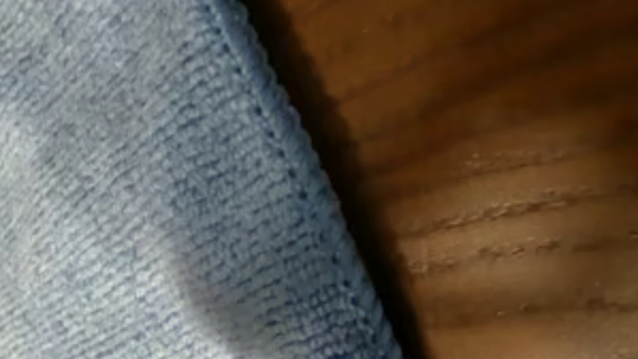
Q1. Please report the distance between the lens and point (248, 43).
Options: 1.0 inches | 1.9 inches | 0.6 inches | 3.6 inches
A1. 3.6 inches

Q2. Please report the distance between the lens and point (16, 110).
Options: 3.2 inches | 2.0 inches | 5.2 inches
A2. 5.2 inches

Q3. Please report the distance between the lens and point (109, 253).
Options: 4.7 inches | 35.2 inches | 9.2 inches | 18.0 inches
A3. 4.7 inches

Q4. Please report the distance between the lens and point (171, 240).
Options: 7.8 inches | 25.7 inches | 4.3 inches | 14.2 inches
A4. 4.3 inches

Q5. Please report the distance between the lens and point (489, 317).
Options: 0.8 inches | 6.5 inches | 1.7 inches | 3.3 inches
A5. 3.3 inches

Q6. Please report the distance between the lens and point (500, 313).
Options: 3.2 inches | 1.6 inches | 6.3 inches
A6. 3.2 inches

